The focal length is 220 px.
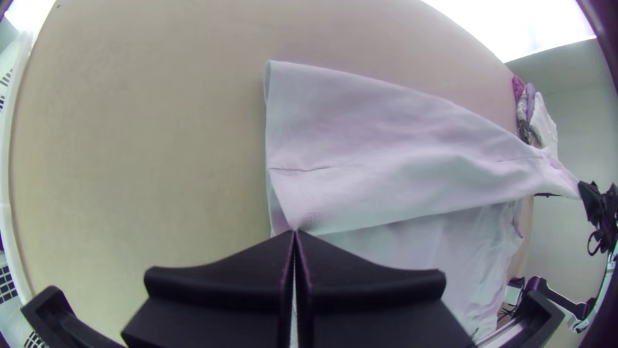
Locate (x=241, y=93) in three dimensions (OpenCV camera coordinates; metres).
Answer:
(-0.039, -0.065, 0.158)

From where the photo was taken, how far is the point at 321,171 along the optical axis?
0.503ft

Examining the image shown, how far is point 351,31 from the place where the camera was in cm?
19.0

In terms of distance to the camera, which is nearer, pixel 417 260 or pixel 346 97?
pixel 346 97

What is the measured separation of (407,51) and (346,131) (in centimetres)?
15.9

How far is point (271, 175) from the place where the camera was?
14.8 centimetres

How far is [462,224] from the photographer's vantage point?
23.4 cm

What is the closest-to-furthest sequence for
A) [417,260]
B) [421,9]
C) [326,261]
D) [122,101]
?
1. [326,261]
2. [122,101]
3. [417,260]
4. [421,9]

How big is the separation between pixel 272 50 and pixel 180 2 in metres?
0.109

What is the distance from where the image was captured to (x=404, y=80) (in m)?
0.208

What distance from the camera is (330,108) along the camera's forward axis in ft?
0.547

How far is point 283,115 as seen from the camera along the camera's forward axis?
0.521 feet

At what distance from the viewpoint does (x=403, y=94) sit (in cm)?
18.7

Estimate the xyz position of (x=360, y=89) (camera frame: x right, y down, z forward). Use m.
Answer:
(0.057, -0.076, 0.175)

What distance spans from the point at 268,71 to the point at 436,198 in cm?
20.1

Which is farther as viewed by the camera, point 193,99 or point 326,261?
point 193,99

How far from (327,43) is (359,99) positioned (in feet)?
0.214

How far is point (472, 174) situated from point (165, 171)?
32.1 cm

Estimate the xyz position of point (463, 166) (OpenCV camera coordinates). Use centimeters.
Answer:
(19.6, -1.3, 20.1)

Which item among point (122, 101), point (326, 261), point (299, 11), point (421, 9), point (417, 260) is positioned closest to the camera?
point (326, 261)

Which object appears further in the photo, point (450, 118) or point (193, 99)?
point (450, 118)

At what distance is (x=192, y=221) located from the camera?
14.6 centimetres
